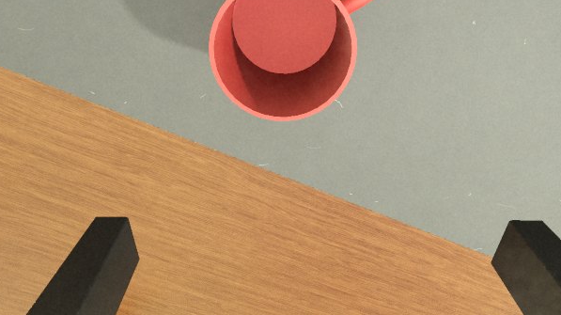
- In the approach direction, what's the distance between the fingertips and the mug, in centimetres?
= 22.8
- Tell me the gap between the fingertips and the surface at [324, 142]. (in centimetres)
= 25.7
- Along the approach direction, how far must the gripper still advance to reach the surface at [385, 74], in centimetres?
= 23.1
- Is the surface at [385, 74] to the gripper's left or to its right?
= right
